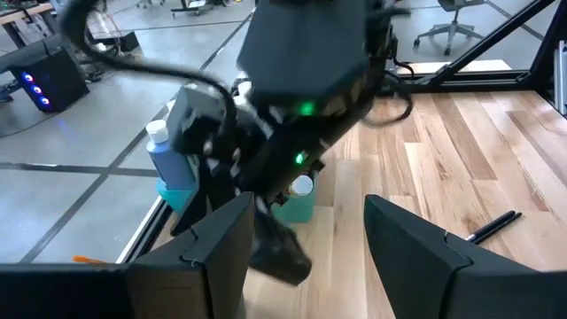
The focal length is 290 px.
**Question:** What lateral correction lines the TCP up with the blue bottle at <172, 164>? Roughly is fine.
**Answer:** left 18 centimeters

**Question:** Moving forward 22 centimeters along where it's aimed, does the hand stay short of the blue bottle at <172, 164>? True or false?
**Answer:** true

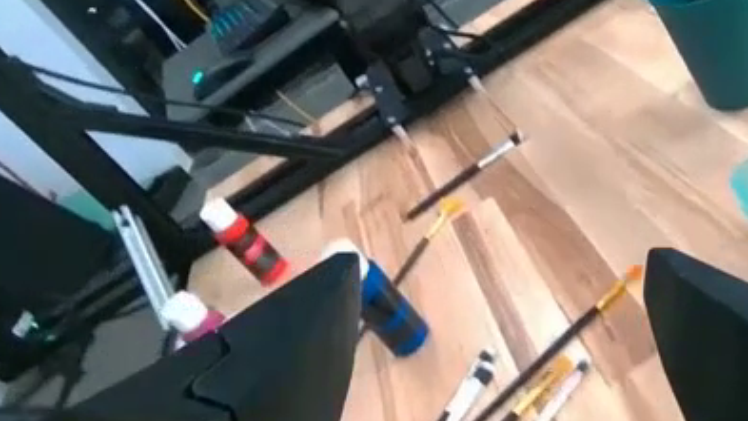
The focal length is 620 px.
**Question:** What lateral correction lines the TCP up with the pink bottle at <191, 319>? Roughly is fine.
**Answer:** left 22 centimeters

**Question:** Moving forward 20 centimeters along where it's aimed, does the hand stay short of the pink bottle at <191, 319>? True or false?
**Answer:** true

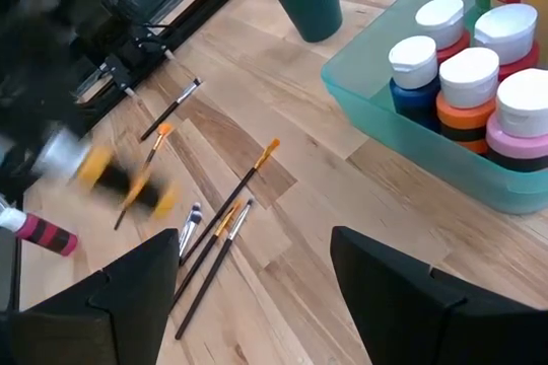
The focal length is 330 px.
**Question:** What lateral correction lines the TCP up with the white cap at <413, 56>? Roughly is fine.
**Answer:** right 10 centimeters

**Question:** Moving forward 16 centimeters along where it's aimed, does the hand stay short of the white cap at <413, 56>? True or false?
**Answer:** false

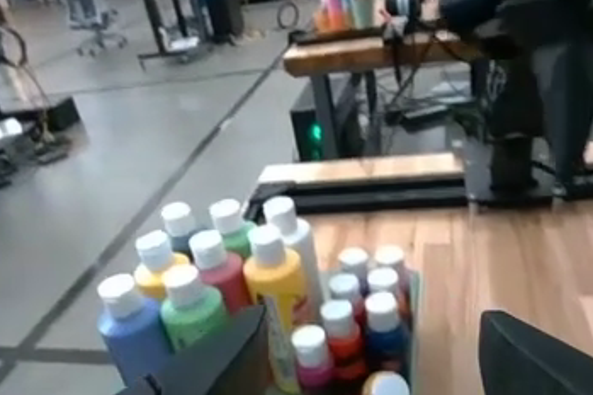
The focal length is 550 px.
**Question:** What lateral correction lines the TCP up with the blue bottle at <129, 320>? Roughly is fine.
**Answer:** left 16 centimeters

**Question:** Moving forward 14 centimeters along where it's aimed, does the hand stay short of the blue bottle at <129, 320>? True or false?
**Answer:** true

